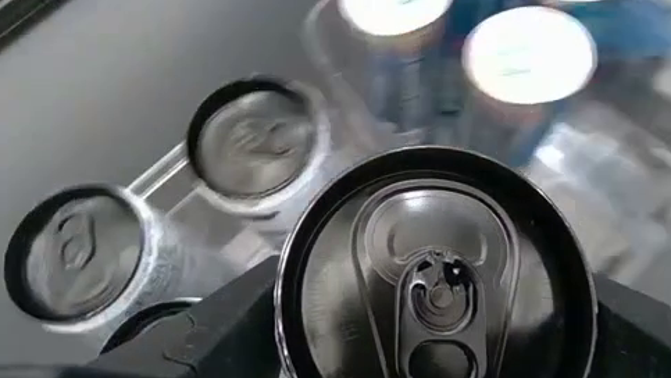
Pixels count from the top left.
<question>How far from the camera would you say point (449, 285) is?</question>
<answer>0.083 meters.</answer>
<question>Estimate the camera's range to point (484, 281).</question>
<answer>0.085 meters.</answer>
<question>What depth would a depth sensor at the camera report for point (186, 350)?</question>
<answer>0.063 meters.</answer>
